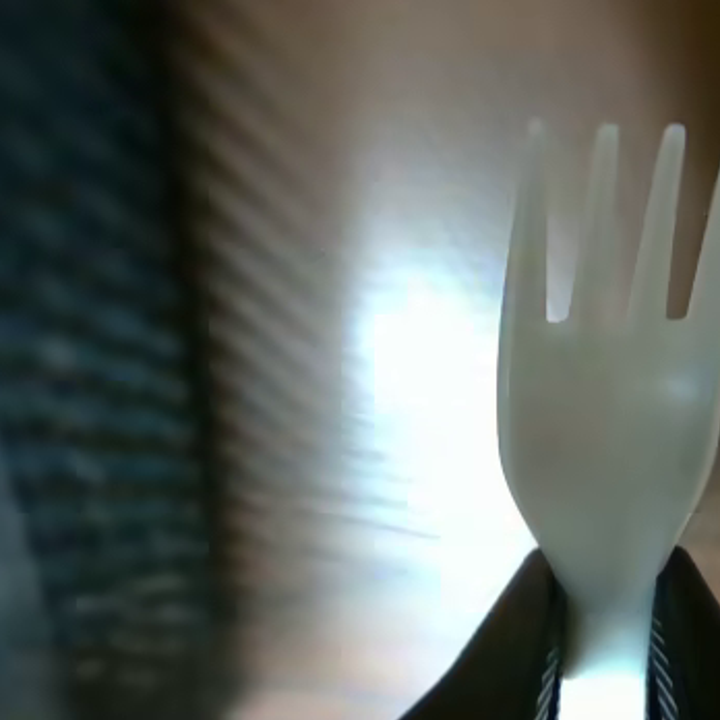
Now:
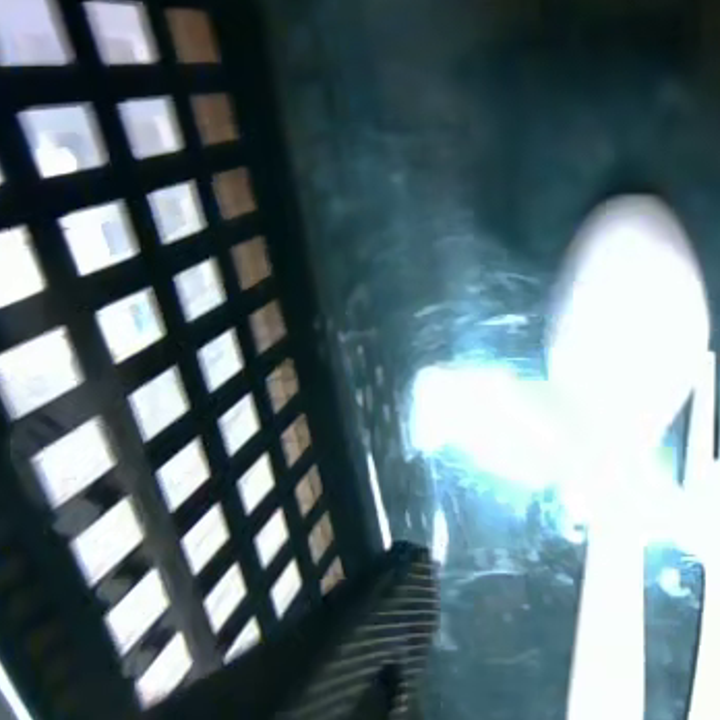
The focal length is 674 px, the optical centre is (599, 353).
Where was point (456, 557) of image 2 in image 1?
out of view
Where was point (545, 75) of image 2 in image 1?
out of view
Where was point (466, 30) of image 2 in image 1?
out of view
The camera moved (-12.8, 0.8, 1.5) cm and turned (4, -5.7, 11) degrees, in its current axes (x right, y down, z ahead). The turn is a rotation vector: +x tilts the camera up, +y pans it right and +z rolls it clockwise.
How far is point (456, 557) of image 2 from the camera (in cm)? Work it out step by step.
Same point in image 1: out of view, so can't triangulate
Depth ≈ 17.3 cm
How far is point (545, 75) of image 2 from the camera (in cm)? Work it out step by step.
Same point in image 1: out of view, so can't triangulate
Depth ≈ 12.8 cm
